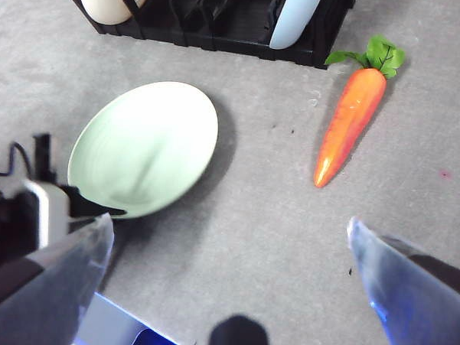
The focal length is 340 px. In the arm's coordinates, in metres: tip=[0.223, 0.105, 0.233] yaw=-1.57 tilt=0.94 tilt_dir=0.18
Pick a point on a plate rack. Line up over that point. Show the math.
Plate rack: at (235, 24)
Going straight down, the gripper lands at: (286, 310)
Error right in the picture ≈ -0.044 m
Error up in the picture ≈ 0.377 m
Picture right, in the arm's axes = (cos(yaw), sin(yaw)) = (cos(-1.57), sin(-1.57)) = (0.001, -1.000)
Picture up, in the arm's axes = (-sin(yaw), cos(yaw)) = (1.000, 0.001)
Move = error right × picture right + error up × picture up = -0.044 × (0.001, -1.000) + 0.377 × (1.000, 0.001) = (0.377, 0.044) m
Target = tip + move = (0.223, 0.105) + (0.377, 0.044) = (0.600, 0.149) m
Length of the move = √(0.377² + 0.044²) = 0.380 m
Lined up already (within 0.02 m)? 0.380 ≥ 0.02, so no
